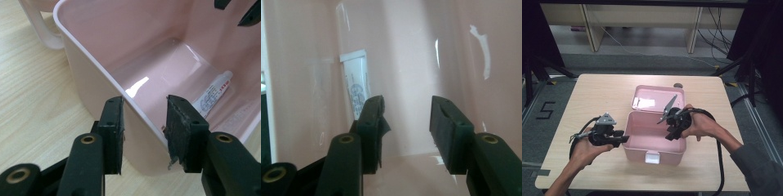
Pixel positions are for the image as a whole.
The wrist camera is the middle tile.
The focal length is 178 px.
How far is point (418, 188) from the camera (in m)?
0.21
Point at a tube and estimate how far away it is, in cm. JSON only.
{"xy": [355, 83], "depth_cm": 19.3}
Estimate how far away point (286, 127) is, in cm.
10.4
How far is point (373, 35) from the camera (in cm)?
20.9
